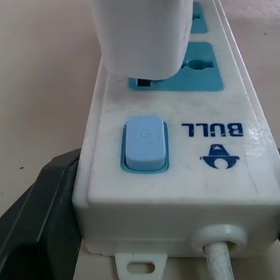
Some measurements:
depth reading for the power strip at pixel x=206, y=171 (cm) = 8.1
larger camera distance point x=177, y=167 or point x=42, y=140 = point x=42, y=140
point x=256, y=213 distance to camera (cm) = 7.6
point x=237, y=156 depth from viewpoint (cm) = 8.4
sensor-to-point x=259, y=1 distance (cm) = 23.4
